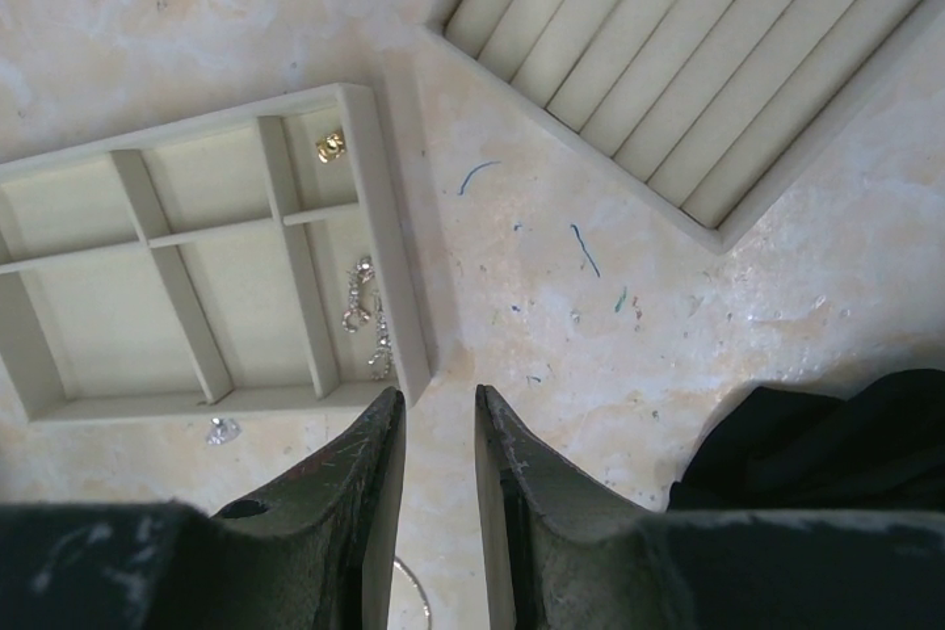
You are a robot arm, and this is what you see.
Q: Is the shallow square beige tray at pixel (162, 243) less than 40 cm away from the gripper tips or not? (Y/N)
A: Y
